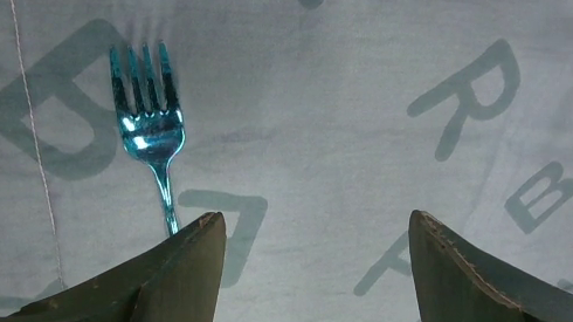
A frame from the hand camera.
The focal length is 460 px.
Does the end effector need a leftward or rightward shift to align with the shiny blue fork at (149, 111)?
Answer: Left
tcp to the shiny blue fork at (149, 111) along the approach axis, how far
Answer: Roughly 4 cm
